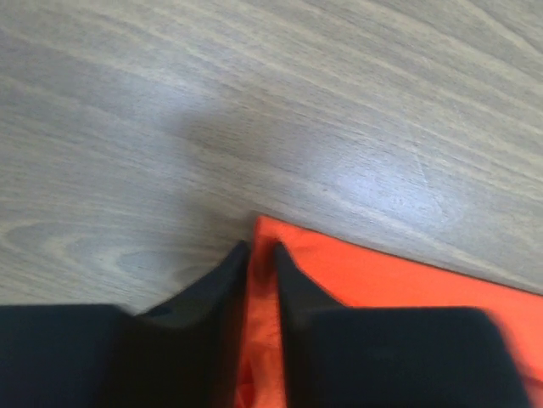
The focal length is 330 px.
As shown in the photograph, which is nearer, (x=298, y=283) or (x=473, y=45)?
(x=298, y=283)

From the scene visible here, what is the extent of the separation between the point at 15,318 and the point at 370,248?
15.3cm

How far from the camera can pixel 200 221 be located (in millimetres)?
150

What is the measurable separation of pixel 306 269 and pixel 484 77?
12.5 centimetres

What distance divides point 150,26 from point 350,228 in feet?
0.405

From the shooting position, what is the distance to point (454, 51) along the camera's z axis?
153mm

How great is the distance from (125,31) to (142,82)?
0.065 feet

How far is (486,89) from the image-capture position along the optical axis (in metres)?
0.159

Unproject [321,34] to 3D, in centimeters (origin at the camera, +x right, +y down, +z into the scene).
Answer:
(2.1, -7.5, 14.2)

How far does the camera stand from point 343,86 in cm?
14.8

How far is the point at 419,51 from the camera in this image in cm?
15.0

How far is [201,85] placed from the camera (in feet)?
0.454

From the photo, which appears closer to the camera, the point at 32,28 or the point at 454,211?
the point at 32,28

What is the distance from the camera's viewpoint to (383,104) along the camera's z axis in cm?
15.2

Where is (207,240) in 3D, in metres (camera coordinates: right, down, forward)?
(-0.031, 0.015, 0.153)

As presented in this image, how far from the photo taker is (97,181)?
14.0 cm

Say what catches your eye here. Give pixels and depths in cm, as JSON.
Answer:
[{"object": "wooden table", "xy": [373, 178], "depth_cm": 15.9}]
